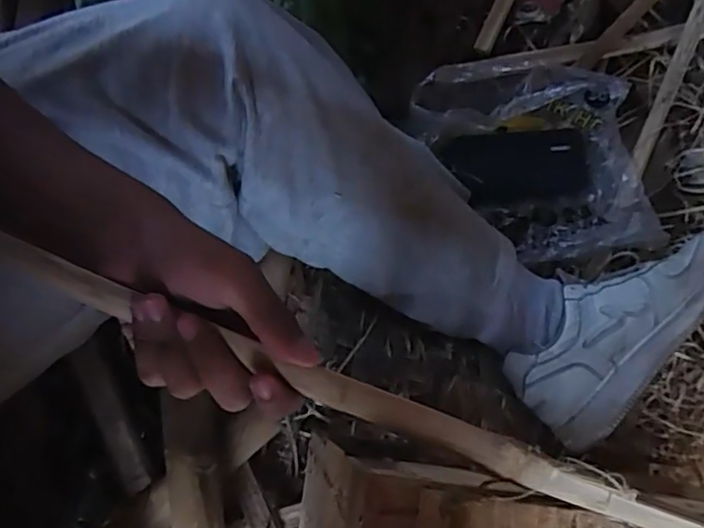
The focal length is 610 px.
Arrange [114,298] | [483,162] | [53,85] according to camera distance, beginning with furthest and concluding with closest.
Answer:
[483,162]
[53,85]
[114,298]

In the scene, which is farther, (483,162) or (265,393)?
(483,162)

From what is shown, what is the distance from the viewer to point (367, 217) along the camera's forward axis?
560 millimetres

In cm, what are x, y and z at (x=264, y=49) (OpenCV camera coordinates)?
(-7.2, -17.8, 50.7)

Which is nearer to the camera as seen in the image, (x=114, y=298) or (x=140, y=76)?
(x=114, y=298)

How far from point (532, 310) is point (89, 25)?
47.0cm

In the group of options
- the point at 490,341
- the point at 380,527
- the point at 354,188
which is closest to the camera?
the point at 380,527

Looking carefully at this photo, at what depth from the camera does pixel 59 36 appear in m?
0.479

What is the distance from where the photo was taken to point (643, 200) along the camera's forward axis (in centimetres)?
71.2

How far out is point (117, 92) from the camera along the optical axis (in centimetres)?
47.3

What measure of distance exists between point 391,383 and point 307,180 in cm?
26.9

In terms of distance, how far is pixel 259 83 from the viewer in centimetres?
50.6

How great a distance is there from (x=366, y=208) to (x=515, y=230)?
0.751ft

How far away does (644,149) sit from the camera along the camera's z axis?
0.738 m

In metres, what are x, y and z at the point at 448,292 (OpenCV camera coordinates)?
(0.095, 0.028, 0.601)

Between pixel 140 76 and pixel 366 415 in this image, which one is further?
pixel 140 76

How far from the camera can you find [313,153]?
536mm

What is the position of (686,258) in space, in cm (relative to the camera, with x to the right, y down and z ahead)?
(33.8, -0.6, 61.8)

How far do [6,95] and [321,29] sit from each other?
0.321m

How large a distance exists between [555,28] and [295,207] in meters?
0.448

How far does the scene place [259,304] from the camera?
30.9 centimetres

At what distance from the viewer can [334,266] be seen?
23.87 inches
